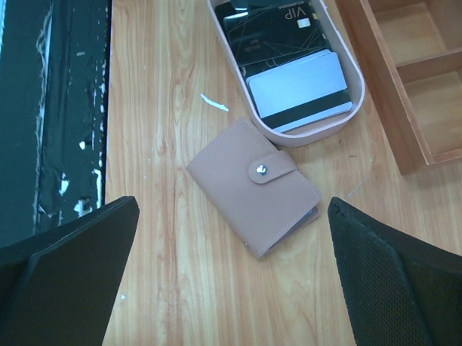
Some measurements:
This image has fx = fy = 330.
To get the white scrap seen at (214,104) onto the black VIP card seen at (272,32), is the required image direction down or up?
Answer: up
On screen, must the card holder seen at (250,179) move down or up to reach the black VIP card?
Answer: up
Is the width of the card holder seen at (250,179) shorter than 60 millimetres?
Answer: No
